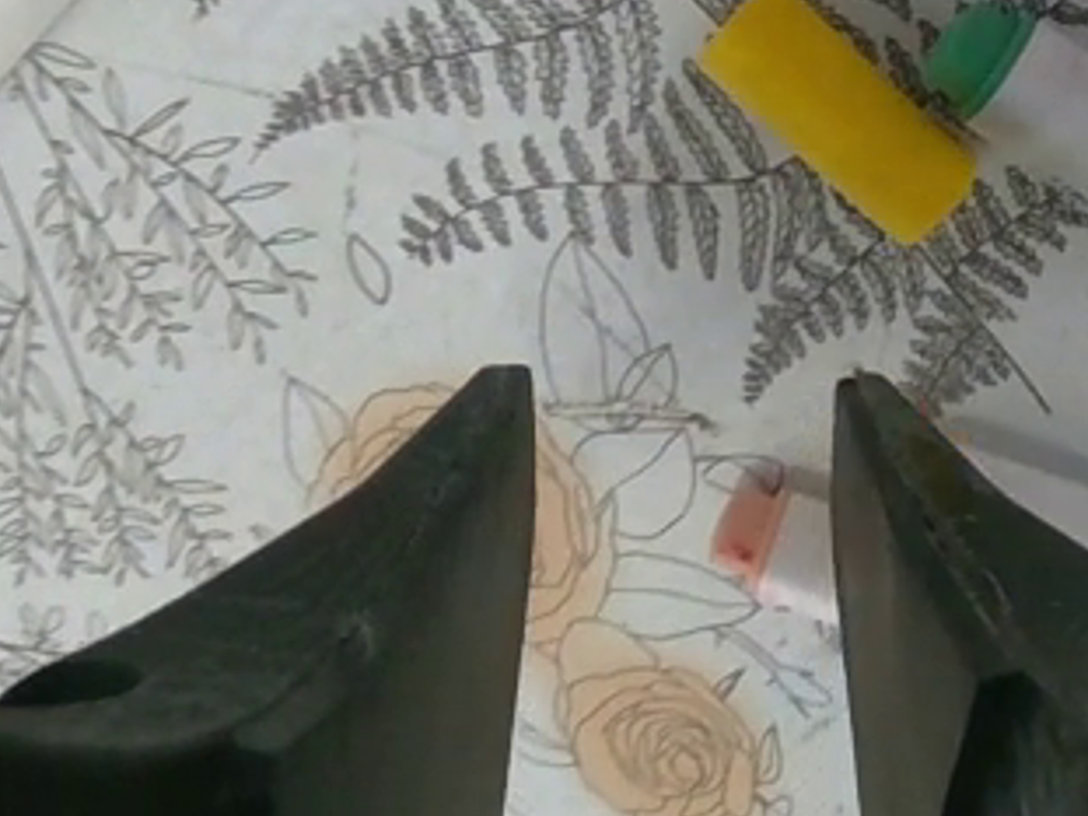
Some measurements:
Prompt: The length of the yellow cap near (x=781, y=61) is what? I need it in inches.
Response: 1.2in, roughly.

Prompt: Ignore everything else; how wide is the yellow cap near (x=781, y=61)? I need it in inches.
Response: Maybe 0.5in.

